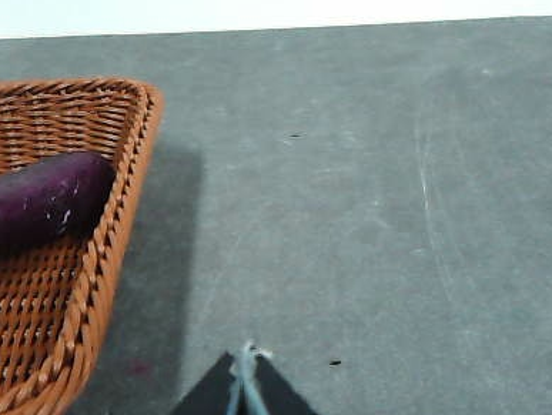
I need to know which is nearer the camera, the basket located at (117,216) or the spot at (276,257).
The basket located at (117,216).
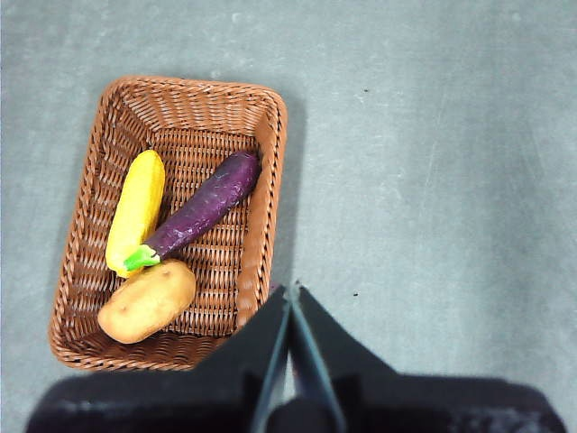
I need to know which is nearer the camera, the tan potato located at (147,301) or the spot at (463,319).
The tan potato located at (147,301).
